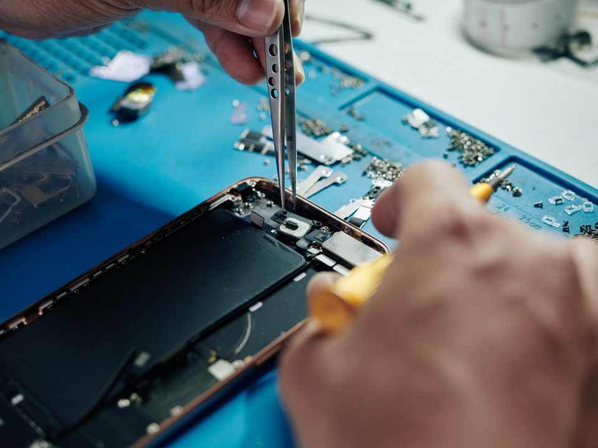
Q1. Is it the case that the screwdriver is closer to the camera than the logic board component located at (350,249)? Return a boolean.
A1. true

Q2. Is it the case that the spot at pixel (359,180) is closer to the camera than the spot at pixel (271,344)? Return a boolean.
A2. false

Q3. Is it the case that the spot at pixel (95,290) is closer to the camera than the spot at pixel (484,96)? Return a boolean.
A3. true

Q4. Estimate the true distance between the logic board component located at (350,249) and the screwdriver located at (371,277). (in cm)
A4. A straight line from the logic board component located at (350,249) to the screwdriver located at (371,277) would be 8.1 centimeters long.

